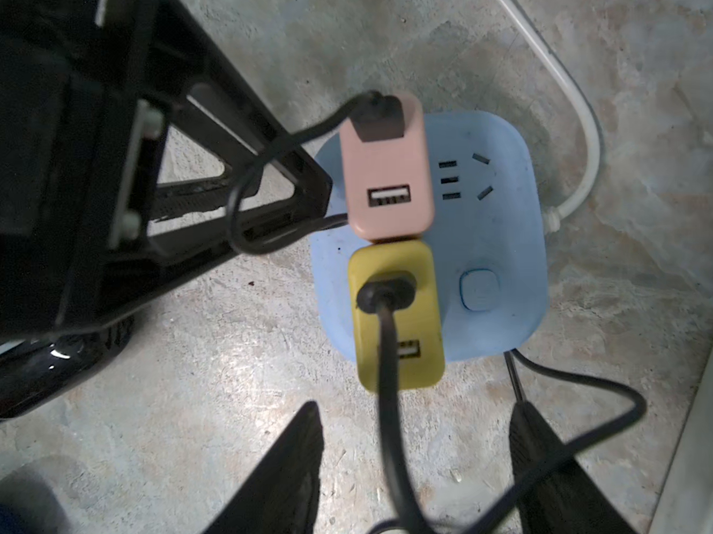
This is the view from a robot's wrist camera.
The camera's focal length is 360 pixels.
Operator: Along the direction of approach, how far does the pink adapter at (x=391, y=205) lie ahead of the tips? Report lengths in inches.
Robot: Counting only the direction the gripper points, the pink adapter at (x=391, y=205) is ahead of the jaw tips by 1.2 inches.
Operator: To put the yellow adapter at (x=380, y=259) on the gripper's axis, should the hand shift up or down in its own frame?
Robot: In the gripper's frame, the vertical direction toward the yellow adapter at (x=380, y=259) is up.
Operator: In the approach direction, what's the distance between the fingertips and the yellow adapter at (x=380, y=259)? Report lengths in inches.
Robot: In the gripper's forward direction, the gap from the tips to the yellow adapter at (x=380, y=259) measures 1.0 inches.
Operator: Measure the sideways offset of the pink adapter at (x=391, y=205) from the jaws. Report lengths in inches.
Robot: Relative to the jaws, the side-to-side position of the pink adapter at (x=391, y=205) is 0.2 inches left.
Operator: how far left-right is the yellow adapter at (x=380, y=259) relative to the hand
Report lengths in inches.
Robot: The side offset from the fingertips to the yellow adapter at (x=380, y=259) works out to 0.3 inches left.
